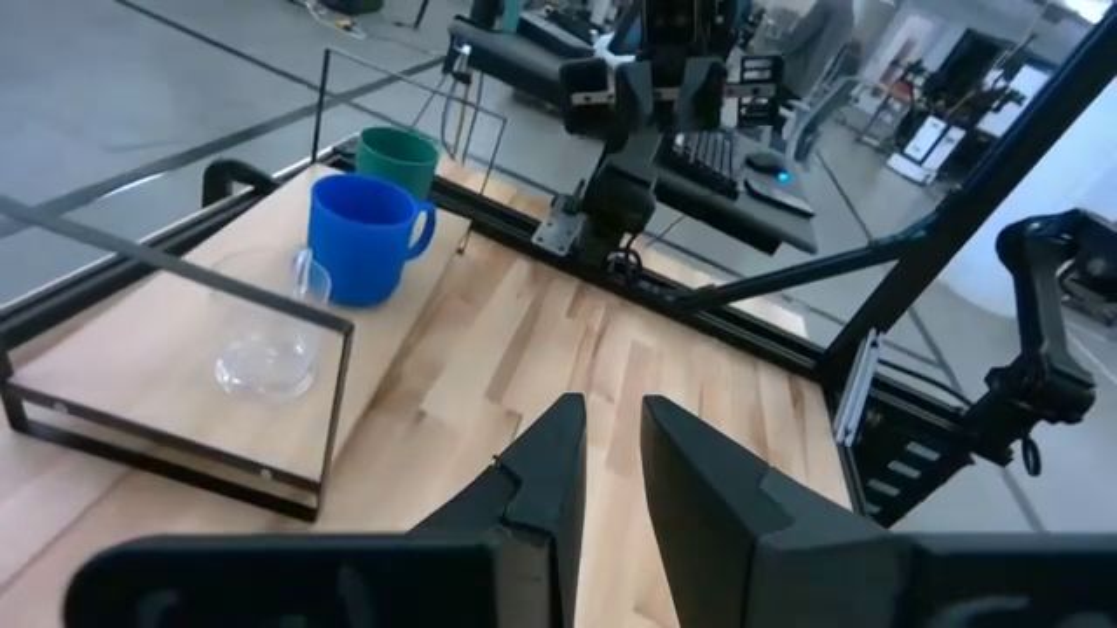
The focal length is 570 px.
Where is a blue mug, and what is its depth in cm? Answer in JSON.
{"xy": [355, 234], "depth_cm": 44.4}
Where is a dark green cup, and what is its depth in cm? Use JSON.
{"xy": [386, 142], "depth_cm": 57.3}
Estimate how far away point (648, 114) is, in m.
0.473
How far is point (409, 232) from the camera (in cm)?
47.7
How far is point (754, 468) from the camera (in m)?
0.073
